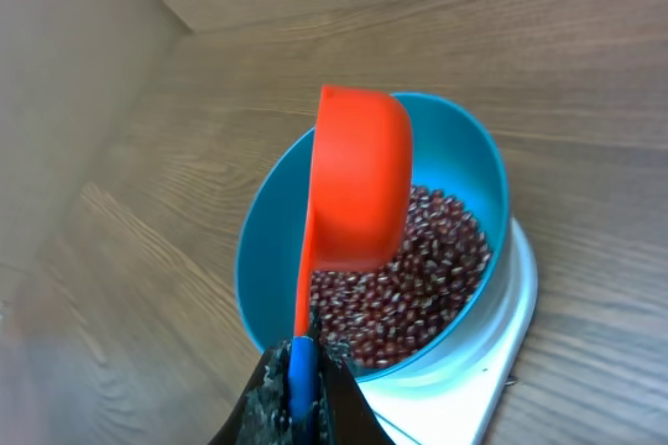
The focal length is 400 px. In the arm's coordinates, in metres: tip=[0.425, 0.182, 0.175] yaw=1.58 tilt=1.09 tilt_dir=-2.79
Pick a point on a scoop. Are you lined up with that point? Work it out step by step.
Scoop: pixel (360, 171)
Where the gripper would land if it went straight down: (485, 426)
Error right in the image ≈ 0.018 m (measured in the arm's xy plane; from this camera angle, the point appears left of the landing spot)
Error up in the image ≈ 0.047 m
Image right, in the arm's axes = (cos(yaw), sin(yaw)) = (cos(1.58), sin(1.58)) = (-0.009, 1.000)
Image up, in the arm's axes = (-sin(yaw), cos(yaw)) = (-1.000, -0.009)
Move = error right · image right + error up · image up = 0.018 · (-0.009, 1.000) + 0.047 · (-1.000, -0.009) = (-0.047, 0.018) m
Goal = tip + move = (0.425, 0.182) + (-0.047, 0.018) = (0.378, 0.200) m
Length of the move = √((-0.047)² + 0.018²) = 0.050 m
Lined up (within 0.02 m)? 0.050 ≥ 0.02, so no
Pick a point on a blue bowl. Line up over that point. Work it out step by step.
Blue bowl: pixel (459, 166)
Where the gripper would land if it went straight down: (485, 426)
Error right in the image ≈ 0.024 m (measured in the arm's xy plane; from this camera angle, the point appears left of the landing spot)
Error up in the image ≈ 0.137 m
Image right, in the arm's axes = (cos(yaw), sin(yaw)) = (cos(1.58), sin(1.58)) = (-0.009, 1.000)
Image up, in the arm's axes = (-sin(yaw), cos(yaw)) = (-1.000, -0.009)
Move = error right · image right + error up · image up = 0.024 · (-0.009, 1.000) + 0.137 · (-1.000, -0.009) = (-0.137, 0.023) m
Goal = tip + move = (0.425, 0.182) + (-0.137, 0.023) = (0.288, 0.205) m
Length of the move = √((-0.137)² + 0.023²) = 0.139 m
Lined up before moving (within 0.02 m)? 0.139 ≥ 0.02, so no
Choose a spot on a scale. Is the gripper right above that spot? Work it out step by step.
Scale: pixel (434, 406)
Where the gripper would land if it went straight down: (485, 426)
Error right in the image ≈ -0.025 m
Error up in the image ≈ 0.011 m
Image right, in the arm's axes = (cos(yaw), sin(yaw)) = (cos(1.58), sin(1.58)) = (-0.009, 1.000)
Image up, in the arm's axes = (-sin(yaw), cos(yaw)) = (-1.000, -0.009)
Move = error right · image right + error up · image up = -0.025 · (-0.009, 1.000) + 0.011 · (-1.000, -0.009) = (-0.011, -0.025) m
Goal = tip + move = (0.425, 0.182) + (-0.011, -0.025) = (0.414, 0.157) m
Length of the move = √((-0.011)² + (-0.025)²) = 0.027 m
Lined up (within 0.02 m)? 0.027 ≥ 0.02, so no
